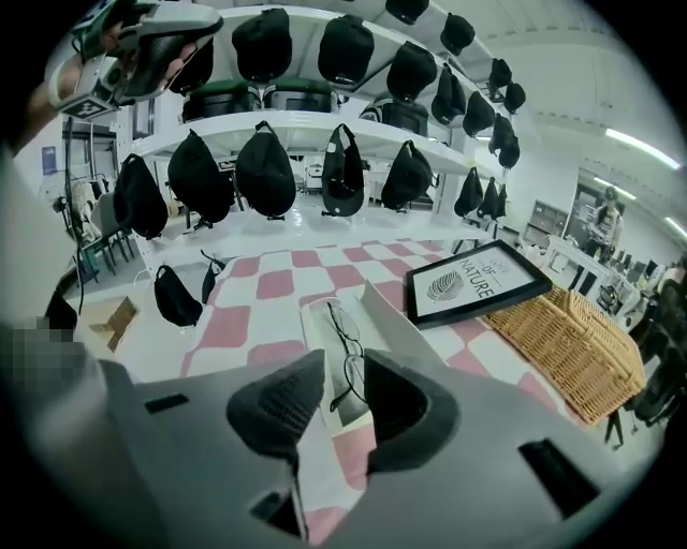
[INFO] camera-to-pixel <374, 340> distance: 201 millimetres.
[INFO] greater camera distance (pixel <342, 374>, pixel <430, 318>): Pixel <430, 318>.
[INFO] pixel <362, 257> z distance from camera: 406 millimetres.
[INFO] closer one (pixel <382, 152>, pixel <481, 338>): Pixel <481, 338>.
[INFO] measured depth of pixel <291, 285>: 293 millimetres.
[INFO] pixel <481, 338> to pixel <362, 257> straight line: 302 millimetres.
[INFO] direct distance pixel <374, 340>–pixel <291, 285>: 176 millimetres.
